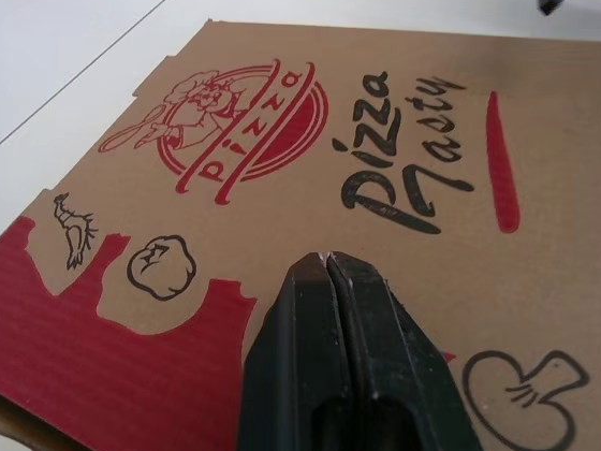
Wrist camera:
How far does the surface at (522,139) lie from the point of view of this shot, in m? Answer in JSON. -> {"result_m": 0.133}
What's the distance to the surface at (444,74) from the camera position, in m? Answer in JSON. -> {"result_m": 0.158}
Looking at this photo, what's the depth of the surface at (361,248), in m? Answer in JSON. -> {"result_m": 0.117}
the camera and the surface at (5,271) less than 0.06 meters apart? Answer in JSON. -> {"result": false}
what's the real distance the surface at (361,248) to the surface at (453,334)
Answer in m. Answer in JSON. -> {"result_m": 0.032}
